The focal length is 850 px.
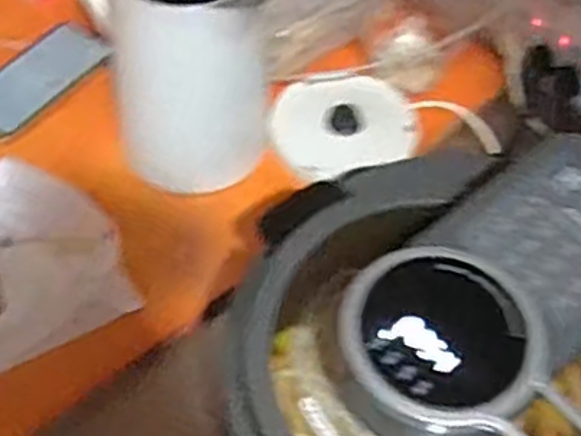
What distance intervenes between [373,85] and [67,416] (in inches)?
17.51

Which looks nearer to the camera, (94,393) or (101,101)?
(94,393)

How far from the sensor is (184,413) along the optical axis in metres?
0.743

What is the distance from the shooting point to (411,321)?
0.500 meters

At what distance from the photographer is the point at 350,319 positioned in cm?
49.9

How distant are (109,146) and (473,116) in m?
0.390

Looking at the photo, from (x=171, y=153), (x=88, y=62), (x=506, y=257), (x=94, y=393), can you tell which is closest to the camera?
(x=506, y=257)

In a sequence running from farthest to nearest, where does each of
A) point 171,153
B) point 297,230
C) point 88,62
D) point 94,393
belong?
point 88,62 > point 171,153 > point 94,393 > point 297,230

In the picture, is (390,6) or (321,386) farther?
(390,6)

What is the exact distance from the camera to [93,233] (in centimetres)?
75.0

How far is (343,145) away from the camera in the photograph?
870 mm

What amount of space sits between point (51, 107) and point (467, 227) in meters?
0.508

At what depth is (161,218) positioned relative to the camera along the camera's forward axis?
2.729 ft

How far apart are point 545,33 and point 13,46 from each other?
0.562 m

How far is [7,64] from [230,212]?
0.299 m

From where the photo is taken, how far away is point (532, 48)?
891 mm

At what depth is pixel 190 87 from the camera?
788 mm

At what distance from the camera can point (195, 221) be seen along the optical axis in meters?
0.821

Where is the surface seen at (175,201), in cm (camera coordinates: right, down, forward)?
(-11.4, -1.7, 83.6)

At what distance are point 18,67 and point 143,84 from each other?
0.188 meters

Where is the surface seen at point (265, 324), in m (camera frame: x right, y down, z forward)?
(-0.017, 0.072, 0.573)

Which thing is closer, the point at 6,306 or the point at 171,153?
the point at 6,306

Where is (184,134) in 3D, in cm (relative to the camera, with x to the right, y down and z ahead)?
(-10.2, -8.0, 81.0)
